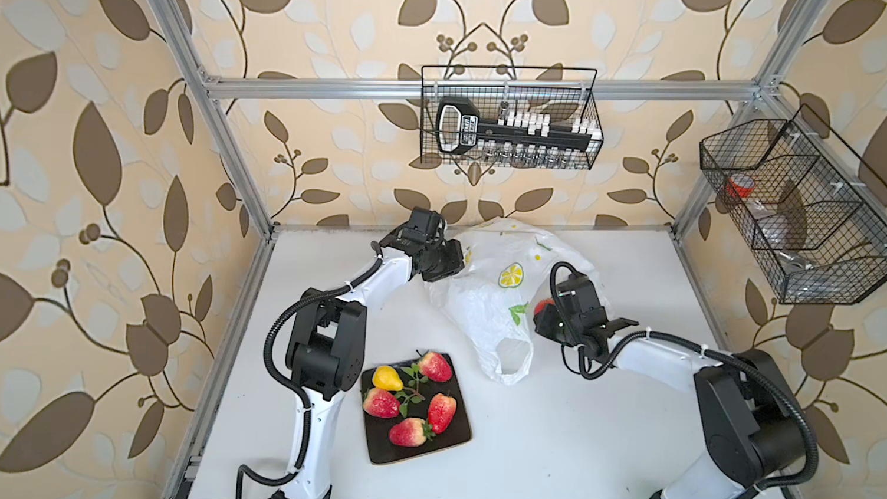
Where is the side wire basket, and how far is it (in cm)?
(824, 230), 73.9 cm
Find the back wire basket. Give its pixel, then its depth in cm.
(476, 125), 85.2 cm
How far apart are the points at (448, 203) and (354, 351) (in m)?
0.698
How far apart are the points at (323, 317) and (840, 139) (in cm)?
89.0
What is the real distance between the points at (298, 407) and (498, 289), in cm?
45.4
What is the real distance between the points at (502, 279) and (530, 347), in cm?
15.7
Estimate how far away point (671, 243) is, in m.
1.199
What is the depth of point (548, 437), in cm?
86.8
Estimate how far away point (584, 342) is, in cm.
70.2
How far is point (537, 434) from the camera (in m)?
0.869
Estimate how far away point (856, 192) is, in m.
0.700
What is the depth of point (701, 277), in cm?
118.2
